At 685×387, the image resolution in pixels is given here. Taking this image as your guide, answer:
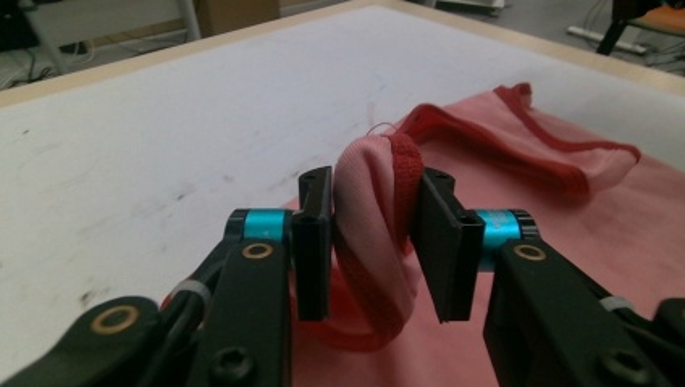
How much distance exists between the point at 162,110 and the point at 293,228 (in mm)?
274

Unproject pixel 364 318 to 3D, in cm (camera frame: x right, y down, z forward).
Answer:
(0.7, 4.1, 11.4)

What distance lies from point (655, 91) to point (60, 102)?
571 mm

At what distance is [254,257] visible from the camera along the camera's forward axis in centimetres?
7.2

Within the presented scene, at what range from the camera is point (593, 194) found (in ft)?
0.766

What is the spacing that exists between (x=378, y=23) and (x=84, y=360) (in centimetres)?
51.2

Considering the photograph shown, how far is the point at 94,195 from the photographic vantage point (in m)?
0.224

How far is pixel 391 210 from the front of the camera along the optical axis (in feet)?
0.346

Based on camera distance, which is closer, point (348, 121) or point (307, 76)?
point (348, 121)

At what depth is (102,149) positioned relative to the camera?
0.261m

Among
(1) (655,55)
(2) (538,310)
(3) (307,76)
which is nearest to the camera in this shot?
(2) (538,310)

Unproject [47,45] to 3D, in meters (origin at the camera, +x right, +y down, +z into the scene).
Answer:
(-1.112, -0.557, 1.312)

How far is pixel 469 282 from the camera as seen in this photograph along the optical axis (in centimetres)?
8.3

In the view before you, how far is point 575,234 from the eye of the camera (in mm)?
210

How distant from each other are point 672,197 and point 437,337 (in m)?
0.200

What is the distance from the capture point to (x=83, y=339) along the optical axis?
2.12 inches

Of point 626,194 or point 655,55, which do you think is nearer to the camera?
point 626,194

